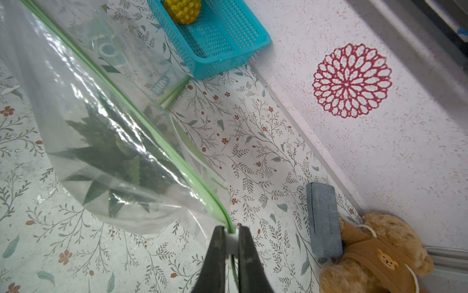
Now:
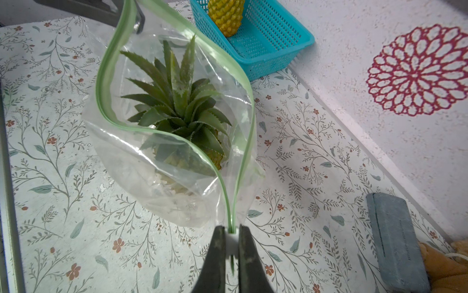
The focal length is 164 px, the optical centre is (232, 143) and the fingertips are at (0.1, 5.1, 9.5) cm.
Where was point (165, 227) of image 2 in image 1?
[119, 232]
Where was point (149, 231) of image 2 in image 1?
[101, 239]
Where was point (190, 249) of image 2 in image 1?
[146, 250]
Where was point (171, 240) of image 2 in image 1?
[126, 244]
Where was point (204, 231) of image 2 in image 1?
[160, 232]
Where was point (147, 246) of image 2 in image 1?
[99, 253]
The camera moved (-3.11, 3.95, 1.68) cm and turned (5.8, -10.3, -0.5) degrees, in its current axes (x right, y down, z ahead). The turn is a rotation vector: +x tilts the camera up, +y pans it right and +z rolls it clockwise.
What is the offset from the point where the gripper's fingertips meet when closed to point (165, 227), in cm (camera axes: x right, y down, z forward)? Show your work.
In image 1: (119, 232)
Lens distortion: small
Without the rotation = (119, 232) rotated by (-5.8, 10.3, 0.5) degrees = (152, 243)
Shift in y = 243 - 227 = 16 px
Pixels from centre = 243 - 143 = 100 px
Depth = (focal length × move down - pixels from centre × move ahead) / shift = (164 × 3.95 - 100 × 1.68) / 16 = (647.8 - 168) / 16 = 479.8 / 16 = 30.0 cm
Right of the camera ≈ -12.2 cm
Down from the camera ≈ 14.4 cm
Offset = (right, down, depth) - fingertips = (-12.2, 14.4, 30.0) - (0.1, 5.1, 9.5) = (-12.3, 9.3, 20.5) cm
Is that point where the fingertips would close? no
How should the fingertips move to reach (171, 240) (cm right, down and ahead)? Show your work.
In image 1: (126, 244)
Lens distortion: small
Without the rotation = (126, 244) rotated by (-5.8, 10.3, 0.5) degrees = (158, 256)
Shift in y = 256 - 240 = 16 px
Pixels from centre = 256 - 143 = 113 px
Depth = (focal length × move down - pixels from centre × move ahead) / shift = (164 × 3.95 - 113 × 1.68) / 16 = (647.8 - 189.84) / 16 = 457.96 / 16 = 28.6 cm
Right of the camera ≈ -10.6 cm
Down from the camera ≈ 15.8 cm
Offset = (right, down, depth) - fingertips = (-10.6, 15.8, 28.6) - (0.1, 5.1, 9.5) = (-10.7, 10.7, 19.1) cm
Is that point where the fingertips would close? no
